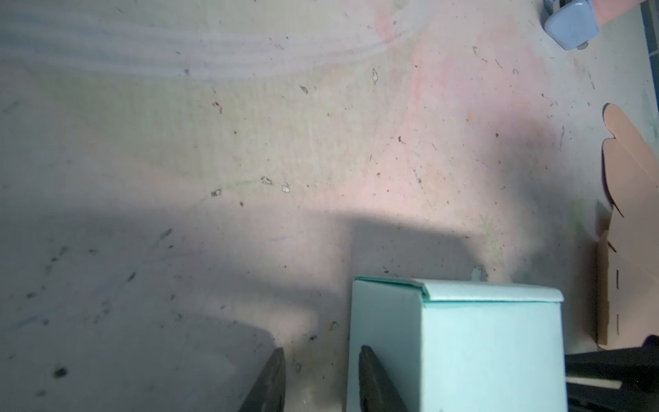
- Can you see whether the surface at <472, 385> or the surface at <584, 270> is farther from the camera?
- the surface at <584, 270>
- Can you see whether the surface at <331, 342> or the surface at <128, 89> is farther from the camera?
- the surface at <331, 342>
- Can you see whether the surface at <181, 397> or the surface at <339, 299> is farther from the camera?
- the surface at <339, 299>
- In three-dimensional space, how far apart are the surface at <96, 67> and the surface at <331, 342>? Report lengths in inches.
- 5.4 inches
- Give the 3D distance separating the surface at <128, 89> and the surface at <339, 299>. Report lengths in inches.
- 4.6 inches
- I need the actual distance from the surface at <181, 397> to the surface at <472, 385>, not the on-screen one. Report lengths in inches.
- 4.2 inches
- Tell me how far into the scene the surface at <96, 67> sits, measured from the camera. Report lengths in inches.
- 3.2 inches
